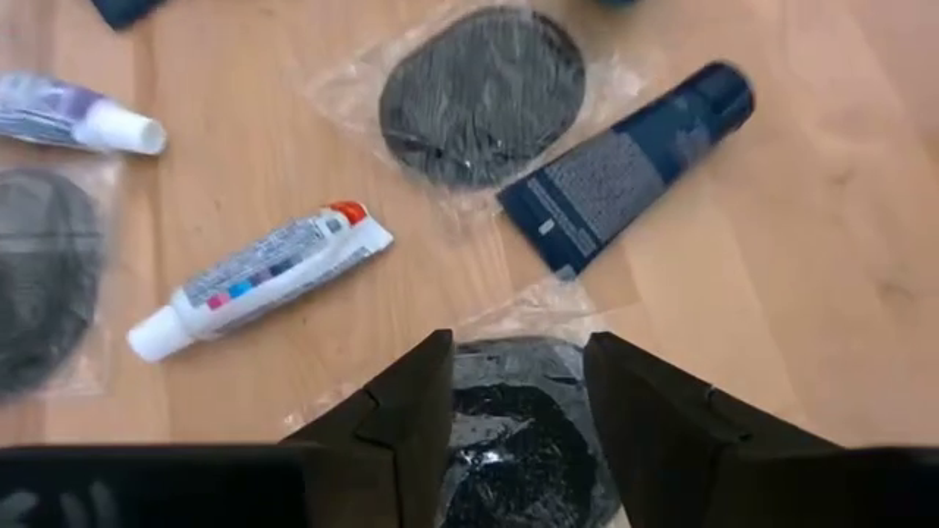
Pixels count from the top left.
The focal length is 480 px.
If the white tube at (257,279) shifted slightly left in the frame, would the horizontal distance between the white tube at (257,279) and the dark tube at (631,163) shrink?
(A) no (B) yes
A
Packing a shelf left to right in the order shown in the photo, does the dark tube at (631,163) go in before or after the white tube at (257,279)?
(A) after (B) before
A
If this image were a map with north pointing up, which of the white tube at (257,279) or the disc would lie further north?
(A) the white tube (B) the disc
A
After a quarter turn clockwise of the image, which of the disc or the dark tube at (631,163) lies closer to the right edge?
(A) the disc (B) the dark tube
B
